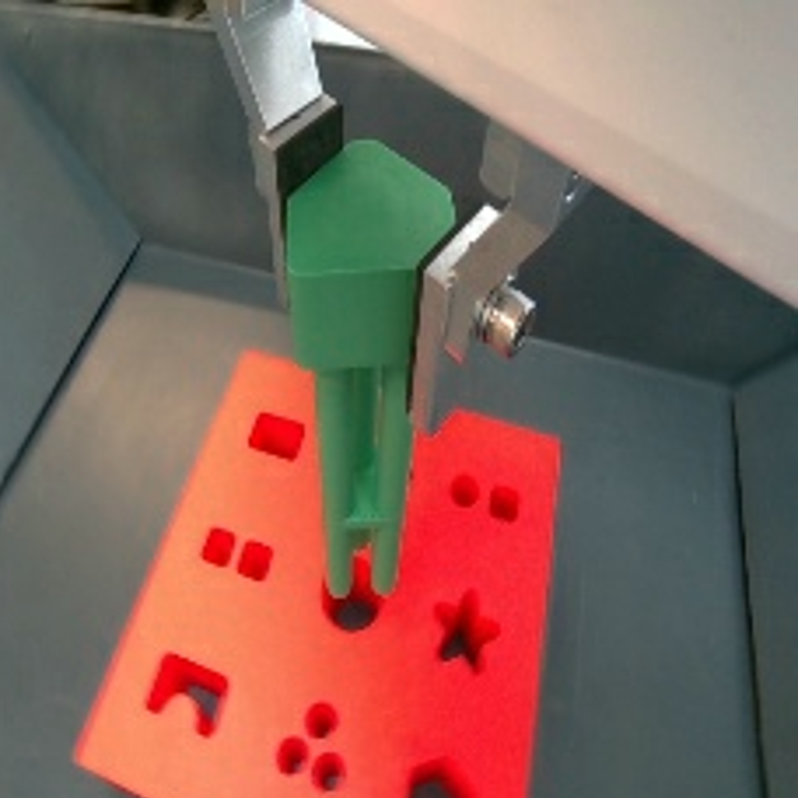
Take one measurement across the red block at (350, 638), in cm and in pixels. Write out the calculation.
Real size ≈ 23.0 cm
Edge pixels: (147, 581), (538, 691)
Size in pixels = √((538 - 147)² + (691 - 581)²) = 406 px
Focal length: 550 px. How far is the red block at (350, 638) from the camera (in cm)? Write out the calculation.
Distance = focal length × real size / size in pixels = 550 × 23.0 / 406 = 31.2 cm
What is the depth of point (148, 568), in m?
0.387
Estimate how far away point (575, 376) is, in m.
0.441
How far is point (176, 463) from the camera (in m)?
0.424
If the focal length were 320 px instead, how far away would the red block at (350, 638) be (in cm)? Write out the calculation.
Distance = focal length × real size / size in pixels = 320 × 23.0 / 406 = 18.1 cm
